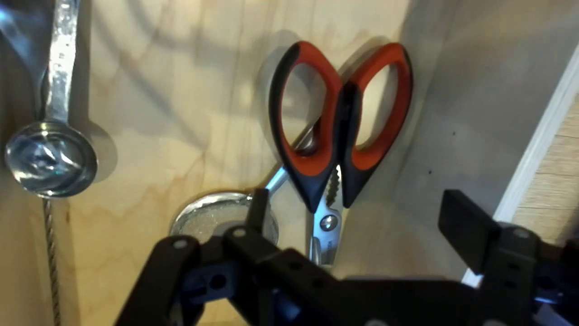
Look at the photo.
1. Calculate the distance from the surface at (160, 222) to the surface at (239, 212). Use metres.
about 0.055 metres
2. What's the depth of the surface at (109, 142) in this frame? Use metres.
about 0.203 metres
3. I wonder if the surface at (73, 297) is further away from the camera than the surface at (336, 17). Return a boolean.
true
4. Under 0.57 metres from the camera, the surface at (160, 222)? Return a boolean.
true
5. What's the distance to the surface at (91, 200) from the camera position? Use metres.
about 0.217 metres
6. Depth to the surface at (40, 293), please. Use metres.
about 0.234 metres
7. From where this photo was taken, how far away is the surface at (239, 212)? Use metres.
about 0.241 metres
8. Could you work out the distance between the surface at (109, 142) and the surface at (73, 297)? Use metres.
about 0.131 metres
